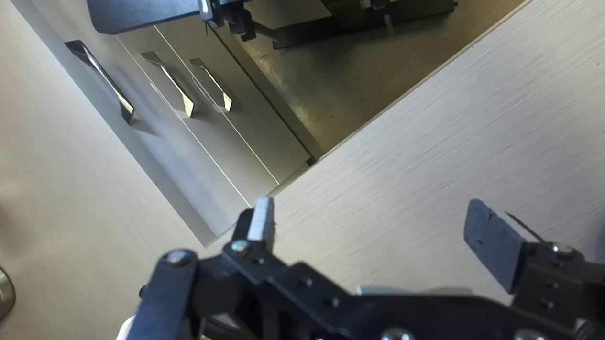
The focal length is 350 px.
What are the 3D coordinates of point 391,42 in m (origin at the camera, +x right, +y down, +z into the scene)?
(0.327, -0.468, 1.286)

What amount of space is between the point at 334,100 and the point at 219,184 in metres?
0.789

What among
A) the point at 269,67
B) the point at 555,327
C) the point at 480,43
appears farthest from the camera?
the point at 269,67

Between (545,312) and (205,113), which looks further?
(205,113)

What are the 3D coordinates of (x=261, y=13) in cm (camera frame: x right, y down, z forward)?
(-16.1, -62.0, 139.5)

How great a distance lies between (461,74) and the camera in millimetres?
380

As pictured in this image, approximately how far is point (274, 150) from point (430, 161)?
0.750 meters

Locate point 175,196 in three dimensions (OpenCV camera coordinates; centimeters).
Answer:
(-21.2, 4.4, 58.5)

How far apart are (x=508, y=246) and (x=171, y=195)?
0.532 m

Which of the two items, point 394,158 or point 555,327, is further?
point 394,158

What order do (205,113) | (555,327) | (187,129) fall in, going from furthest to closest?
(205,113) → (187,129) → (555,327)

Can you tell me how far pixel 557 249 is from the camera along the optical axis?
11.5cm

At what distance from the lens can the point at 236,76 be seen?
4.199ft

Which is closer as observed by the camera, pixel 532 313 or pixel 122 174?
pixel 532 313

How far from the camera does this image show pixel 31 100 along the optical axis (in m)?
0.566

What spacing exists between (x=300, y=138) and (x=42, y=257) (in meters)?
0.945

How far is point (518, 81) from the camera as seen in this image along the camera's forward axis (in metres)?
0.367

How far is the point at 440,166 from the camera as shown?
40.6cm

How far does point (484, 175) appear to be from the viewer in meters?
0.396

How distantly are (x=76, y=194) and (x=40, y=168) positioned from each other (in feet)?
0.255

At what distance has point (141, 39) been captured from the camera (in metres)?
0.873

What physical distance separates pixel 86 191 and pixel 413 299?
61.6 centimetres

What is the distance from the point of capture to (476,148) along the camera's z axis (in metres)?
0.391
